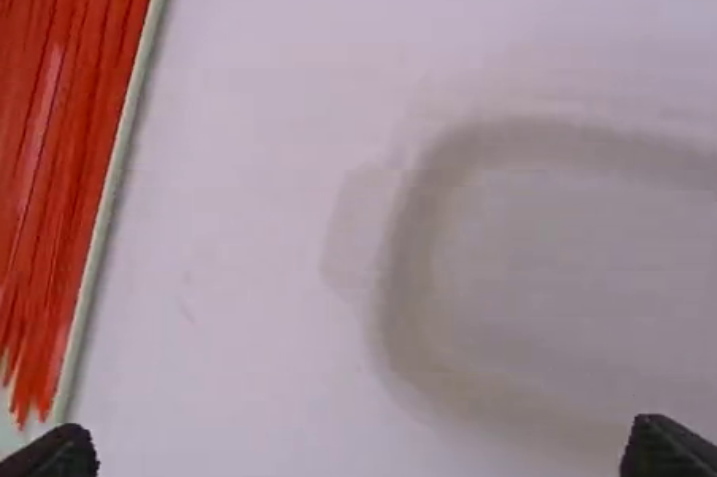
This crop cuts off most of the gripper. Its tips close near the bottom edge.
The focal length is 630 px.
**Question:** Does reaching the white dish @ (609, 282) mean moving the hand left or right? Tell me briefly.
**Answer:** It's right for the white dish @ (609, 282).

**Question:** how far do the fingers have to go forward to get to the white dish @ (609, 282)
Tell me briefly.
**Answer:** Approx. 17.2 cm.

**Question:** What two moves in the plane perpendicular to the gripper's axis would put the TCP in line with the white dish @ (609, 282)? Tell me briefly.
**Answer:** The gripper should go 11.3 cm right and 7.2 cm down.

